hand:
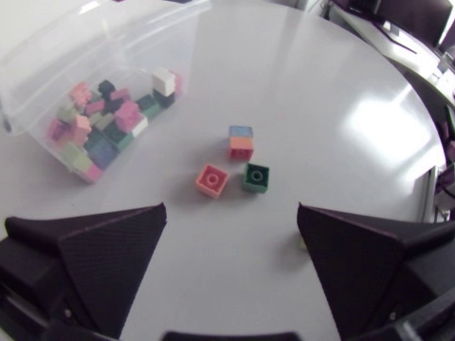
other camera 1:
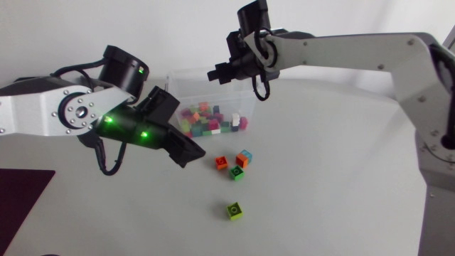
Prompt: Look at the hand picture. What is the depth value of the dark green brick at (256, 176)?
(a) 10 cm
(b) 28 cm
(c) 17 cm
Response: b

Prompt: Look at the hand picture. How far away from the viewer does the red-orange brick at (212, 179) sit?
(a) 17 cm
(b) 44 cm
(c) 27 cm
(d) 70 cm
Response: c

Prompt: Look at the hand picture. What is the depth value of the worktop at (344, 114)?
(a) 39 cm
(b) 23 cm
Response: a

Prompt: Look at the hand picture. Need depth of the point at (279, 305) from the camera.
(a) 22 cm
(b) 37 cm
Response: a

